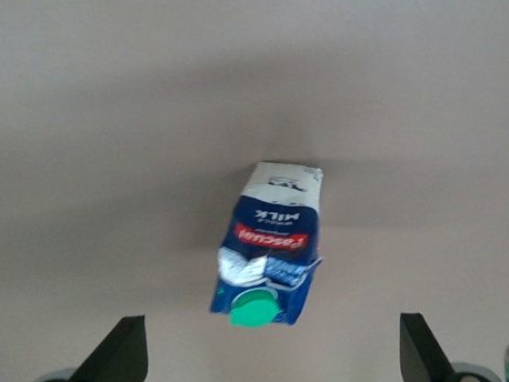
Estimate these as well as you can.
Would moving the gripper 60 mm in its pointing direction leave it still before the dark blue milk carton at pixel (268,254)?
yep
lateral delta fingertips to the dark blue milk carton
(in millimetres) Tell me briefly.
Should be 11 mm left.
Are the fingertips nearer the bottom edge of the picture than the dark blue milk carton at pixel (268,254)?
Yep.
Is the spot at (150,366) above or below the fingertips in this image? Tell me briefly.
In the image, the spot at (150,366) is below the fingertips.
